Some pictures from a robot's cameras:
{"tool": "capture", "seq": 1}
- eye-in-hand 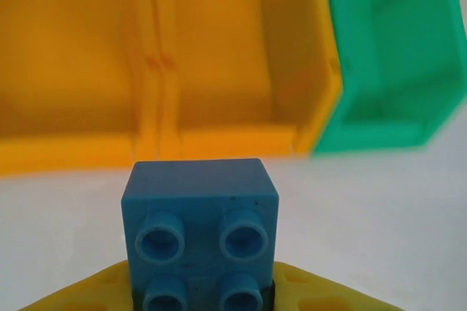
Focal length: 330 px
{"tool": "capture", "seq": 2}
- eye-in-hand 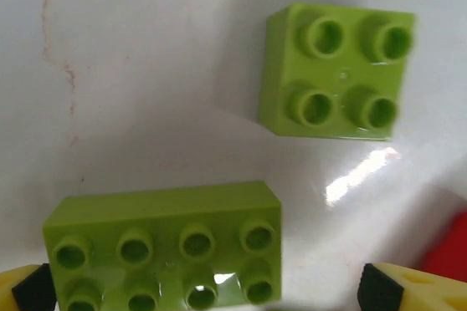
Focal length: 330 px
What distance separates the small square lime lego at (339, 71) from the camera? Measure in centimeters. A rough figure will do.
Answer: 8 centimeters
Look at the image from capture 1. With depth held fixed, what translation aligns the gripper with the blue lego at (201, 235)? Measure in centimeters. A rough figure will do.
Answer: 0 centimeters to the left, 3 centimeters up
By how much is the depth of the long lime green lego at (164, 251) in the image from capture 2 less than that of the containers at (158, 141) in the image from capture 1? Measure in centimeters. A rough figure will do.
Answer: 12 centimeters
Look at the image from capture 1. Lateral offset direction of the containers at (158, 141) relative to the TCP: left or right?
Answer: Left
